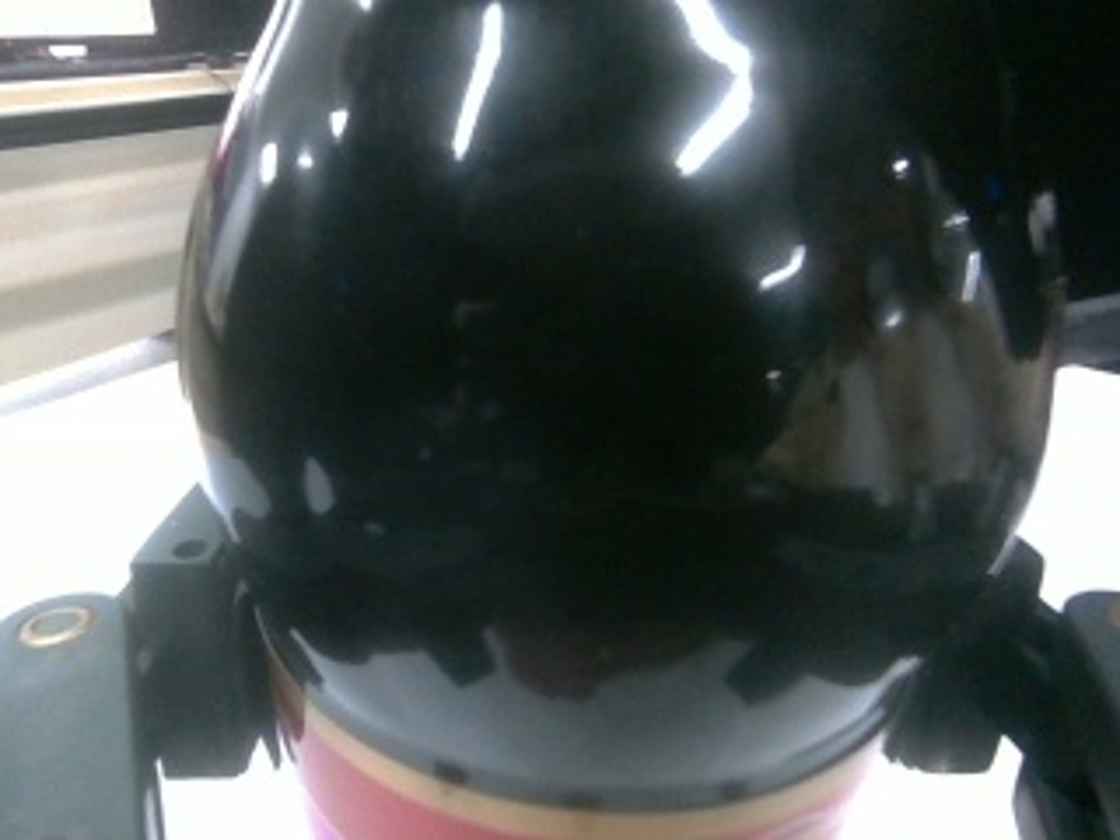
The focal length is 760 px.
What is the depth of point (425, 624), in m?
0.061
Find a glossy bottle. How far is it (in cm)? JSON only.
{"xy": [617, 313], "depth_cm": 4.9}
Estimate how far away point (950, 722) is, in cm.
7.5
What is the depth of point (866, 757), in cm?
7.2
